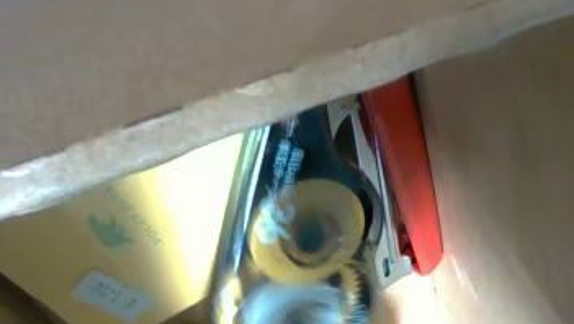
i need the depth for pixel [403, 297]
20.3 centimeters
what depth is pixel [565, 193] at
8.5 centimeters
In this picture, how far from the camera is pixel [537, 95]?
8.3 centimeters
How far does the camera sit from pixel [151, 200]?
14.7 centimeters
